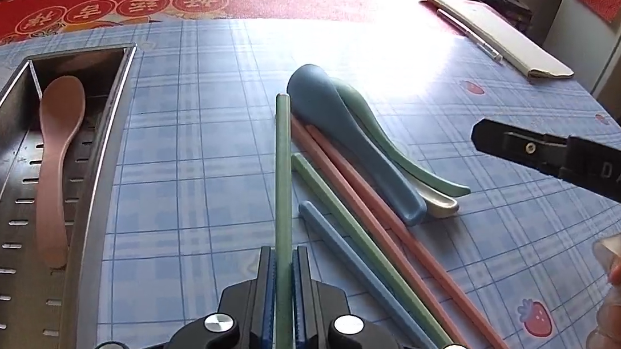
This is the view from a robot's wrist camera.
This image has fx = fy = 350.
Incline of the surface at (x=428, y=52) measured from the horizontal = 0°
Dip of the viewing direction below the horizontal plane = 46°
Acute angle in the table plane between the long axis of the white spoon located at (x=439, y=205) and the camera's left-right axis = 67°
